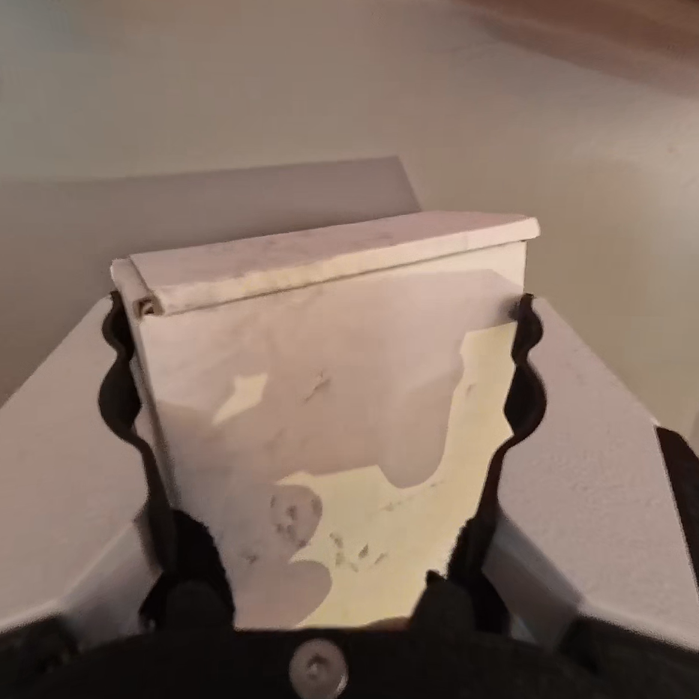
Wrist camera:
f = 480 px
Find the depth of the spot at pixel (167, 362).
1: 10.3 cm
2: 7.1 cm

1

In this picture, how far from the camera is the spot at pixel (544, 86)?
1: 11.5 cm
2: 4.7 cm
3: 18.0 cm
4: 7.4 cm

3

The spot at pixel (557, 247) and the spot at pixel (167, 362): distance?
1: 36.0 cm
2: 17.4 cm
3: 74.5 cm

2

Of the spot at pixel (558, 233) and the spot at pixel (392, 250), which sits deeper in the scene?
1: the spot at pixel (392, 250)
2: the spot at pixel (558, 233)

2

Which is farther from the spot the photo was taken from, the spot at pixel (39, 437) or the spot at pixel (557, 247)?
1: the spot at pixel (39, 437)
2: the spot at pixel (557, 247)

2

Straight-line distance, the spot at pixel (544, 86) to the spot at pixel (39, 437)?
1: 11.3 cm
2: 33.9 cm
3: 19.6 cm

3

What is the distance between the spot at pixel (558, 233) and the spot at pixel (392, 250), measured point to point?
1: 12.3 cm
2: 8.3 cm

1

